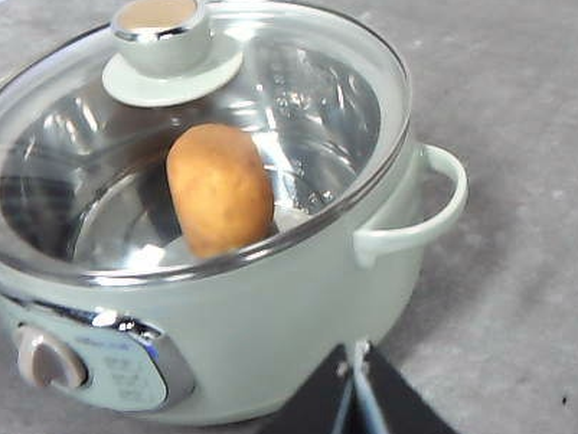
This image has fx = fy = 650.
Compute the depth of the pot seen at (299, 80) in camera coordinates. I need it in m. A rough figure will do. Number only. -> 0.41
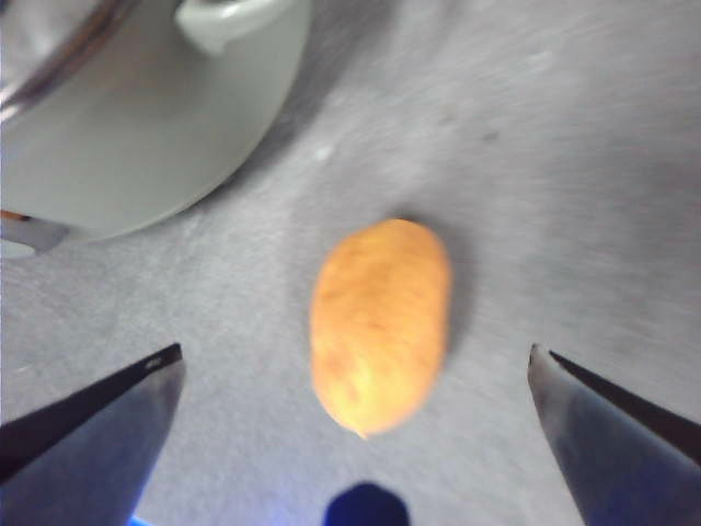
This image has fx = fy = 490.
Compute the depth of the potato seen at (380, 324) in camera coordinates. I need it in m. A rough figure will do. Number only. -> 0.20
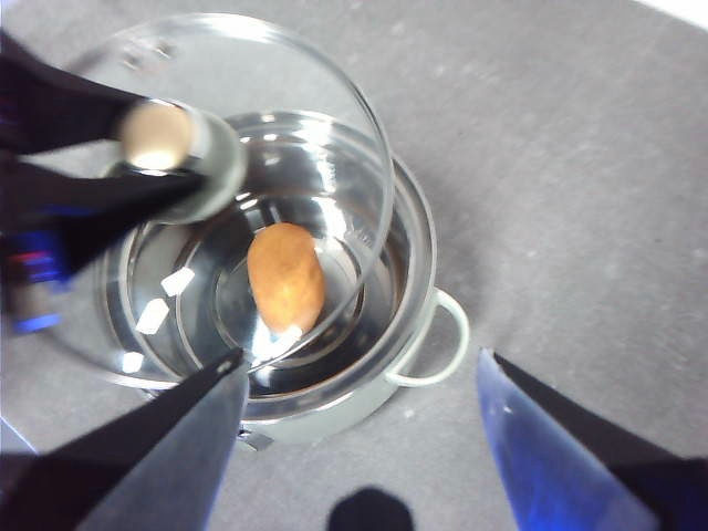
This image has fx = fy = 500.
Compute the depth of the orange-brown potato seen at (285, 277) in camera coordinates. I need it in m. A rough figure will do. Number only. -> 0.37
